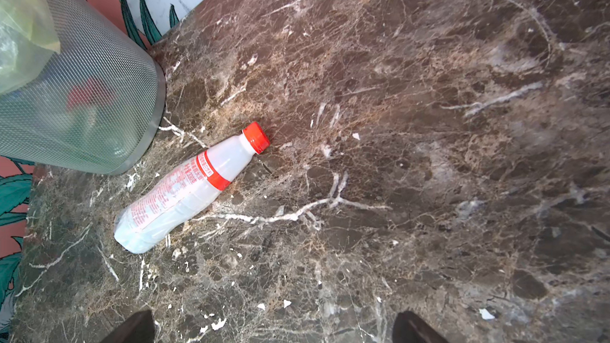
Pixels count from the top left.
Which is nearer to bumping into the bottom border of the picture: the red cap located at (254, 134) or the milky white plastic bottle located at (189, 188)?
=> the milky white plastic bottle
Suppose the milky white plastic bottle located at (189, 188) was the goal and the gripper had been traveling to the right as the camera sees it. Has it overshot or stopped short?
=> overshot
